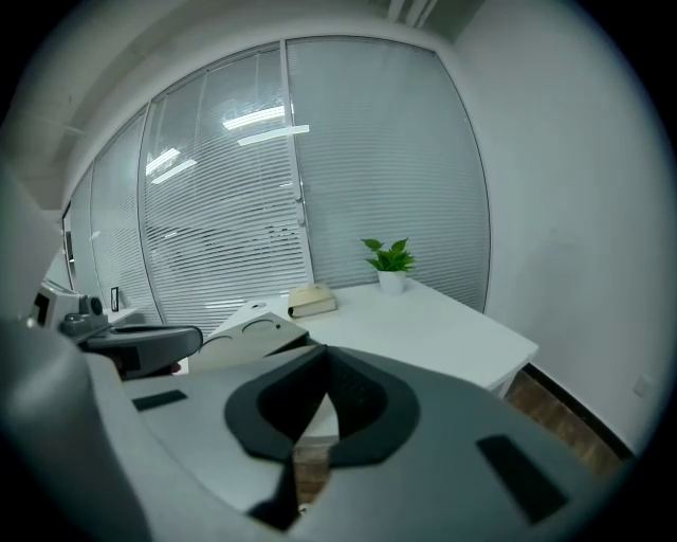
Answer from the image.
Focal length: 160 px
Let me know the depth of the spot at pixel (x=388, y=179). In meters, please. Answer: Approx. 0.596 meters
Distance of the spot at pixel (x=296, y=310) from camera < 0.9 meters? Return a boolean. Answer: True
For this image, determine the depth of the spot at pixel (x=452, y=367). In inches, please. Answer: Approx. 8.0 inches
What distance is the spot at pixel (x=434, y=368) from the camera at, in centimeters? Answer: Approx. 21.5 centimeters
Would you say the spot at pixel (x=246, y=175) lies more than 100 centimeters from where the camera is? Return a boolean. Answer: False
